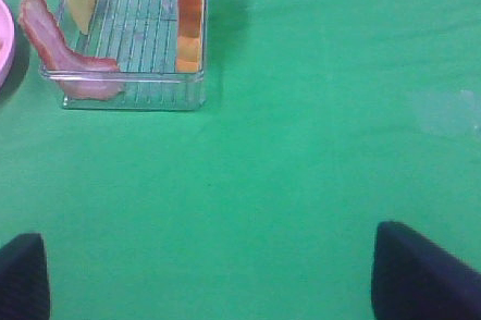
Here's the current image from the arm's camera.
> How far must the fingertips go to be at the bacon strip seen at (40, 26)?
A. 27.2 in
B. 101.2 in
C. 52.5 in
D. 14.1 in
D
